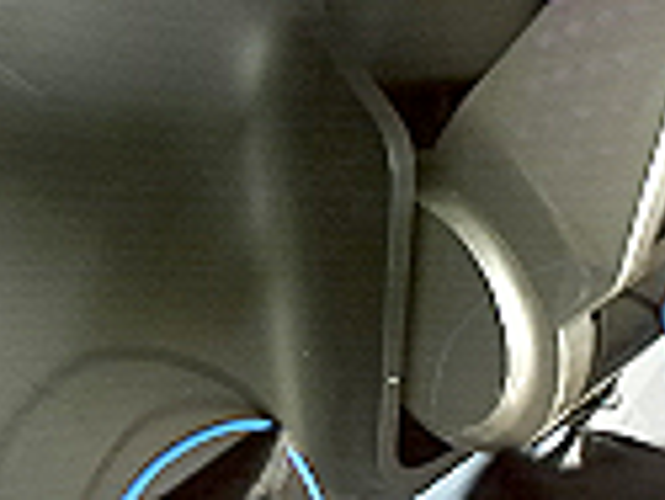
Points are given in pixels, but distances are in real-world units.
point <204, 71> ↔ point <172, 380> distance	110 millimetres.
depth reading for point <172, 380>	178 millimetres.
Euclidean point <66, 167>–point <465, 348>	142 millimetres.
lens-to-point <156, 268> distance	165 millimetres.
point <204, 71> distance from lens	158 millimetres.
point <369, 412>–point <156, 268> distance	106 millimetres.
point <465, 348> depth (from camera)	170 millimetres.
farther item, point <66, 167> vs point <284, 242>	Point <284, 242>.
